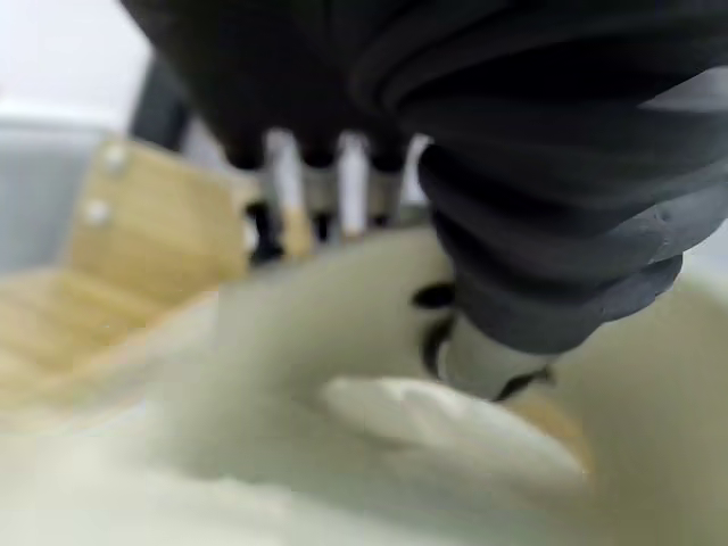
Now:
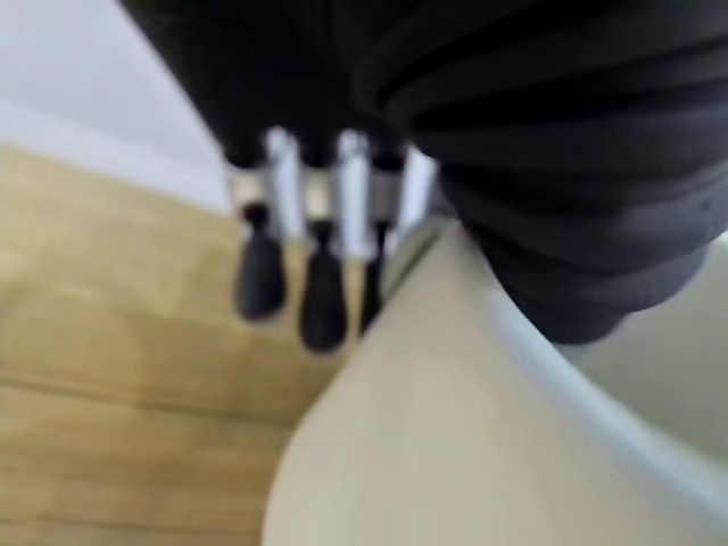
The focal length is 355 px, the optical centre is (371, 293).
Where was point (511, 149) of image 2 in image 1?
on the gripper
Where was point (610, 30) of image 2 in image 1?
on the gripper
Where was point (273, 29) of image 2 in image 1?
on the gripper
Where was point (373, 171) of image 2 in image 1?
on the gripper
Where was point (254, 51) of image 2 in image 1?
on the gripper
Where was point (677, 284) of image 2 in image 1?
on the gripper
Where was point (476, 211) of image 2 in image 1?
on the gripper
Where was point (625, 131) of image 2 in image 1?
on the gripper
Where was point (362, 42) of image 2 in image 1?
on the gripper
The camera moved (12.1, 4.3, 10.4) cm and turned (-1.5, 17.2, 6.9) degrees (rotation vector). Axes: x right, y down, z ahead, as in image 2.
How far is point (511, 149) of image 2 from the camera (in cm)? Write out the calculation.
In image 1: it moves with the camera, so can't triangulate
Depth ~ 6.0 cm
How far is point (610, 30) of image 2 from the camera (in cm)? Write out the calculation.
In image 1: it moves with the camera, so can't triangulate
Depth ~ 4.7 cm
